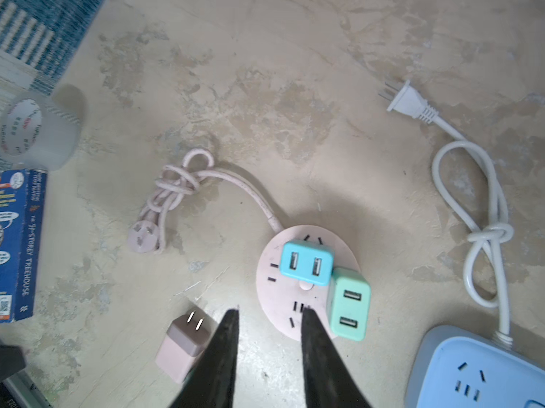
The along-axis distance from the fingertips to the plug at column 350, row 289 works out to 6.6 cm.
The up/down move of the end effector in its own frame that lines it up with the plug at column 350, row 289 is 5.5 cm down.
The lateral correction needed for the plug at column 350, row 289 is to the right.
